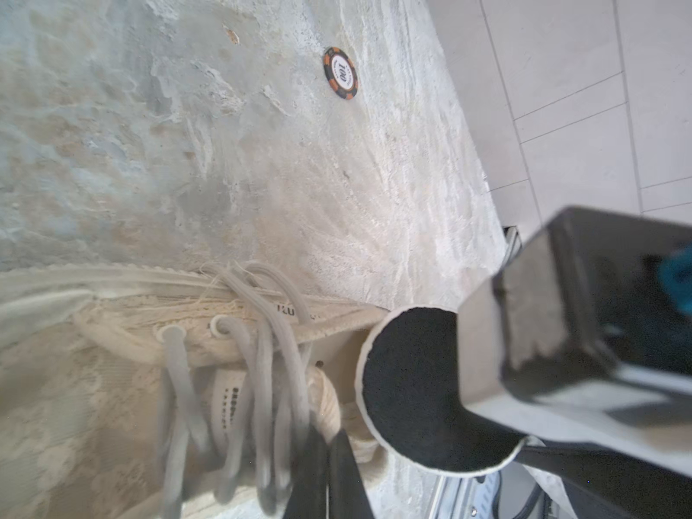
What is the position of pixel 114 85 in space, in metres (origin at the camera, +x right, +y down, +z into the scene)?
(-0.111, -0.078, 0.135)

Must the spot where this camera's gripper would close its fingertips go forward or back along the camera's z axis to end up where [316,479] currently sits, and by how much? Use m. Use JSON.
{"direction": "back", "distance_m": 0.026}

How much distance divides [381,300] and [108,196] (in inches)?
8.08

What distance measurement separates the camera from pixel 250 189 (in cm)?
18.1

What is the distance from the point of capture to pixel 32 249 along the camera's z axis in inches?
4.19

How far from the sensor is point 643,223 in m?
0.068

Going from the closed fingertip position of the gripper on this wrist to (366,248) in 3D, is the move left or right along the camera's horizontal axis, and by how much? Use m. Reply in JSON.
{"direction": "right", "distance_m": 0.023}

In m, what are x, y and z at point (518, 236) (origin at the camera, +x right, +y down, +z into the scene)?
(0.333, -0.039, 0.590)

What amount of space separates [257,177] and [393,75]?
0.731 feet

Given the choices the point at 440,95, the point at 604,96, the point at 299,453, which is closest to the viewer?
the point at 299,453

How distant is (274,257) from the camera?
18.8cm

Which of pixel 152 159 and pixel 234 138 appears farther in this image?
pixel 234 138

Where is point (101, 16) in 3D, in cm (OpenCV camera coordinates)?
(-11.7, -10.9, 13.5)

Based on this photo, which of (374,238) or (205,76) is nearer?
(205,76)

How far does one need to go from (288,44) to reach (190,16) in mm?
73

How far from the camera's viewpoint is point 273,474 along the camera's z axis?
0.085m

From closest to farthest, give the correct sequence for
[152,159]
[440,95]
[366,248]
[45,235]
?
[45,235] < [152,159] < [366,248] < [440,95]

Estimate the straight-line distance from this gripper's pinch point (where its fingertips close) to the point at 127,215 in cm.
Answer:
12.8

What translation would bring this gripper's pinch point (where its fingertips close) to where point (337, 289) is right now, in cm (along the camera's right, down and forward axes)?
(-0.1, -3.1, 13.2)

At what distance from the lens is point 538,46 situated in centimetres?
43.5

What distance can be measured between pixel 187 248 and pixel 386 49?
293 mm

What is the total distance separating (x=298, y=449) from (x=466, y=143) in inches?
18.58

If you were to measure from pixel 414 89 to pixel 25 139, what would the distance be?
0.351 m

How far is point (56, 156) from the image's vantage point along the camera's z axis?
4.57 inches

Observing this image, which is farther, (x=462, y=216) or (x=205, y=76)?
(x=462, y=216)

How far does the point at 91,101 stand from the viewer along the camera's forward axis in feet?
0.419

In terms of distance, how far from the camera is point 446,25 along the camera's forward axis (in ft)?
1.501
